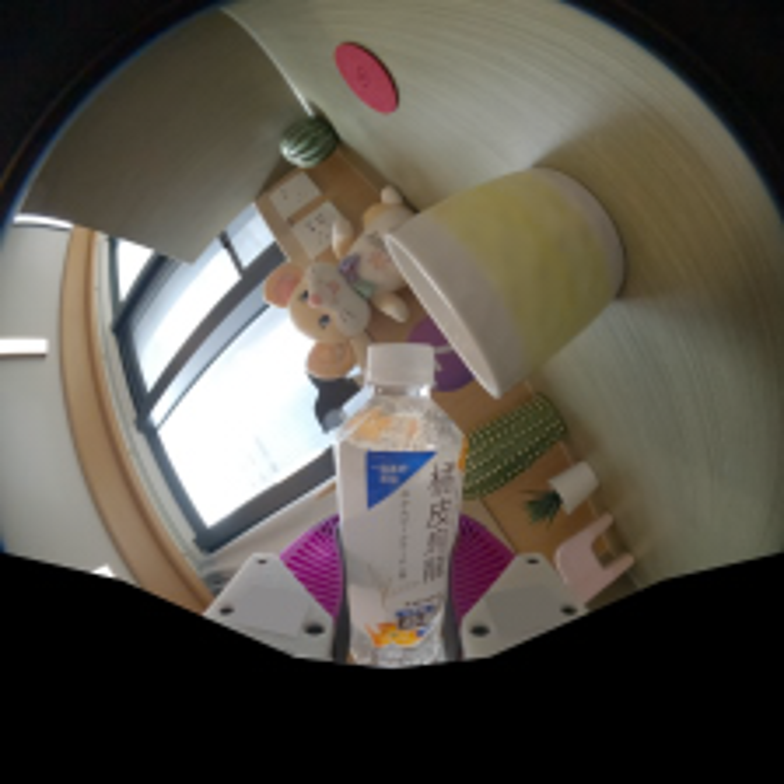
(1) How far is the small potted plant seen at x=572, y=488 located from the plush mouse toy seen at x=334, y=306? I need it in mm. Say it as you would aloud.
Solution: Three hundred ninety-one millimetres.
